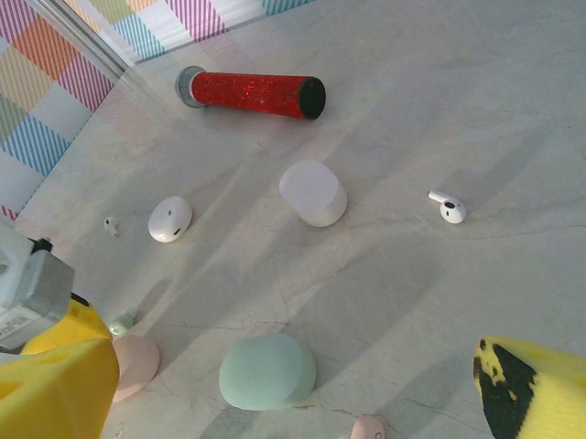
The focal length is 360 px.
Next: overall length of the green case @ <267, 370>.
a: 11.8cm b: 3.2cm c: 6.1cm d: 22.8cm

c

Planning a pinch grasp: is the white case @ <313, 192> narrower than the 2cm finger gap?
a: No b: Yes

a

Ignore everything else; how wide is the red cylinder?
a: 3.7cm b: 7.8cm

a

